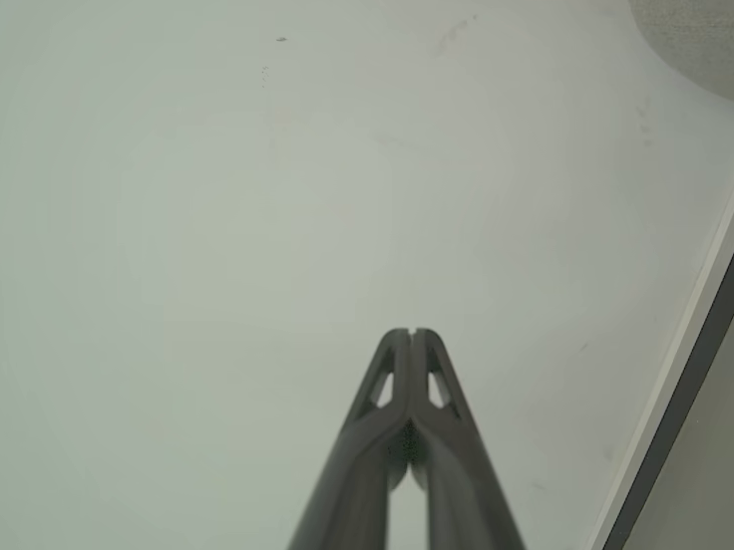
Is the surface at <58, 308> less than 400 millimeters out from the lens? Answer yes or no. no
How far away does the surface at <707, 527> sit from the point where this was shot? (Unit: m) ~0.602 meters
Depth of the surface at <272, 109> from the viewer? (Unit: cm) ~52.5 centimeters
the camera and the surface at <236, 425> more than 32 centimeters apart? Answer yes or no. yes
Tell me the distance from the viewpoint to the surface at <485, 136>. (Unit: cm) ~52.9 centimeters
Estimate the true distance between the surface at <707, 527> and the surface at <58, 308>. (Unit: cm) ~91.6 centimeters
